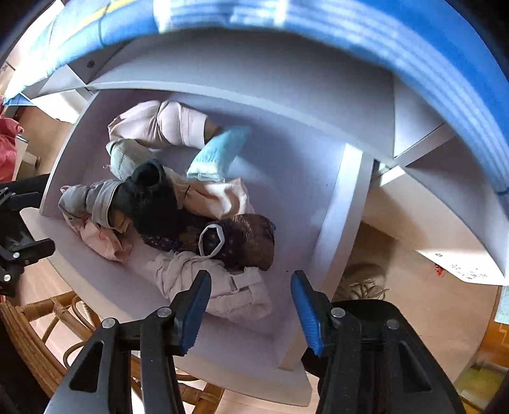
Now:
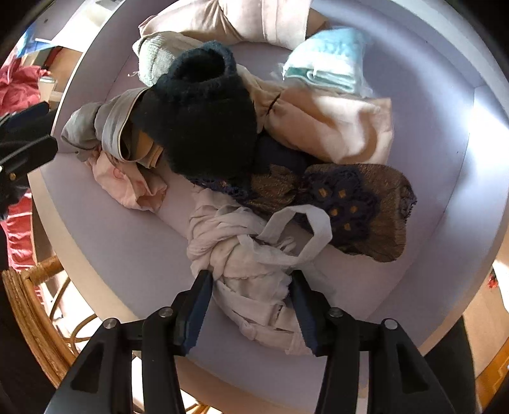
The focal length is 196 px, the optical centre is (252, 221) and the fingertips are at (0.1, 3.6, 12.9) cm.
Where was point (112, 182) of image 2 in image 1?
[97, 242]
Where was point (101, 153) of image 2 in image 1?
[88, 221]
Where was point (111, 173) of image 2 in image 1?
[97, 235]
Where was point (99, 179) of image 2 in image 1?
[87, 240]
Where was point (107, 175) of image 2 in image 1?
[93, 237]
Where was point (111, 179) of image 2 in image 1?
[96, 240]
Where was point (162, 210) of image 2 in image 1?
[130, 261]
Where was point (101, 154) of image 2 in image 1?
[88, 222]
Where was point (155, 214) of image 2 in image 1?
[125, 264]
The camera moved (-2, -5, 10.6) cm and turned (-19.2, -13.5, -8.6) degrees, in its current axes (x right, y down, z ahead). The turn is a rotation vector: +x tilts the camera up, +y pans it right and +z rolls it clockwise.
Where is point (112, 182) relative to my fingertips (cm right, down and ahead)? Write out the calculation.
In image 1: (97, 242)
Lens distortion: too large to triangulate
Depth ~ 14.7 cm
Right of the camera ~ -13.1 cm
Down from the camera ~ -3.6 cm
From the fingertips = (right, down, depth) - fingertips = (-13.1, -3.6, 14.7) - (0.1, 3.6, 12.9) = (-13.2, -7.2, 1.8) cm
Would closing now pinch that exact spot? no
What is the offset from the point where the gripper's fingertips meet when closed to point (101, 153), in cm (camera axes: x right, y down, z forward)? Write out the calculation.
In image 1: (88, 221)
Lens distortion: too large to triangulate
Depth ~ 14.2 cm
Right of the camera ~ -14.8 cm
Down from the camera ~ -6.6 cm
From the fingertips = (right, down, depth) - fingertips = (-14.8, -6.6, 14.2) - (0.1, 3.6, 12.9) = (-14.9, -10.2, 1.3) cm
Would closing now pinch that exact spot? no
